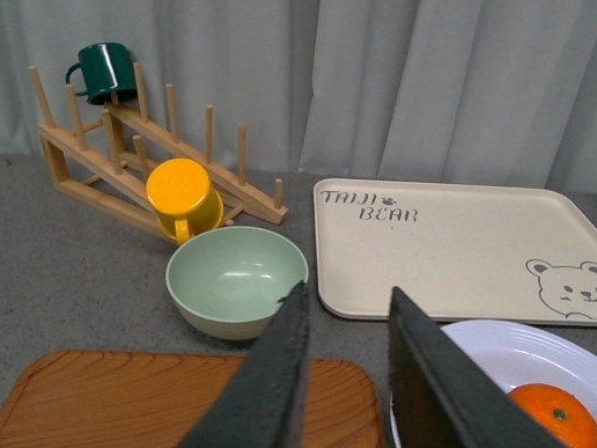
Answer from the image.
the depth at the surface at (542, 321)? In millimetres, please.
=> ~489 millimetres
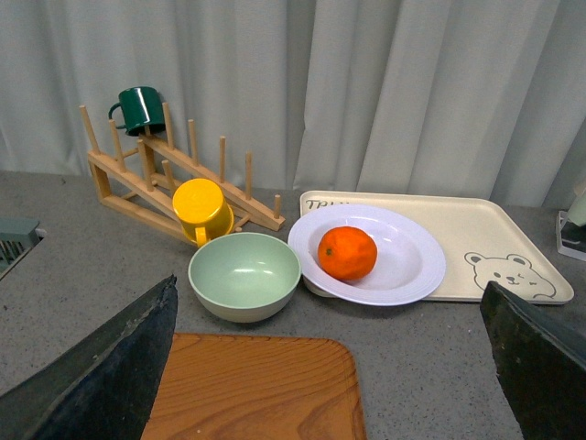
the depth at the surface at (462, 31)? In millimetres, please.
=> ~572 millimetres
